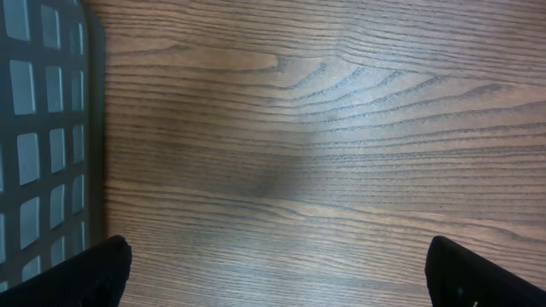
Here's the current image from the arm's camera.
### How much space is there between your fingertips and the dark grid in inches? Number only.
6.1

